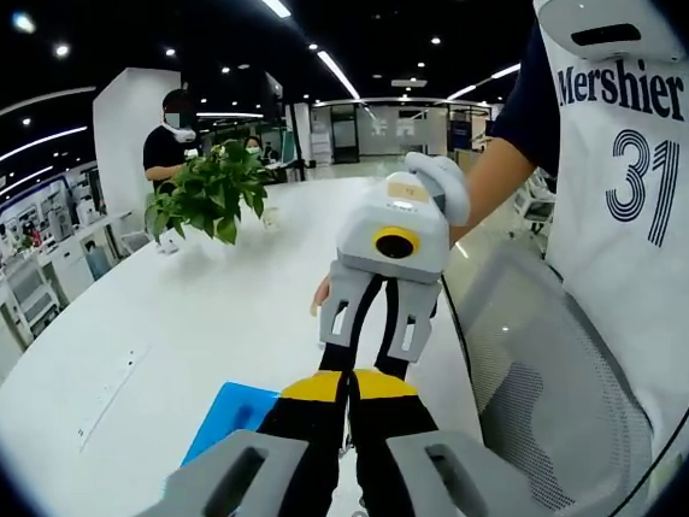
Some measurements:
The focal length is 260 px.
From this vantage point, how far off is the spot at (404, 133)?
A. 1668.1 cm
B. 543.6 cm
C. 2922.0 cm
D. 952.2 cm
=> B. 543.6 cm
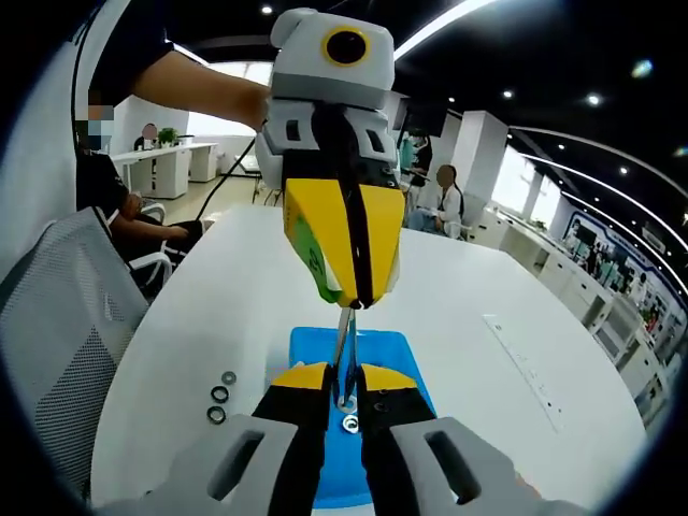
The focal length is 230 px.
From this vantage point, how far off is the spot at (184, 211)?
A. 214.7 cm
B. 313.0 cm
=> A. 214.7 cm
